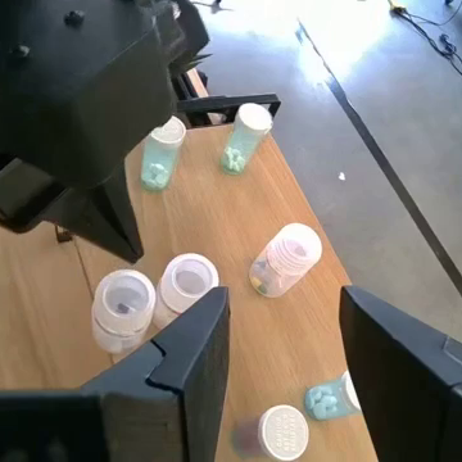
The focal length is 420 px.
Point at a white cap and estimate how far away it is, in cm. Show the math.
Pixel: (282, 424)
Edge pixels: (259, 432), (308, 432)
Size in the image = 308 - 259 = 49 px
Real size ≈ 2.6 cm
Distance = focal length * real size / size in the image = 420 * 2.6 / 49 = 22.3 cm
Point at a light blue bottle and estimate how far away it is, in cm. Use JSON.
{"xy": [164, 139], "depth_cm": 27.8}
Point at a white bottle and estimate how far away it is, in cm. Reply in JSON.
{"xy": [125, 293], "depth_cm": 23.1}
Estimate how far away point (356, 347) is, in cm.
9.3
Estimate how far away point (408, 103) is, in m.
2.348
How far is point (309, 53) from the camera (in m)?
2.273
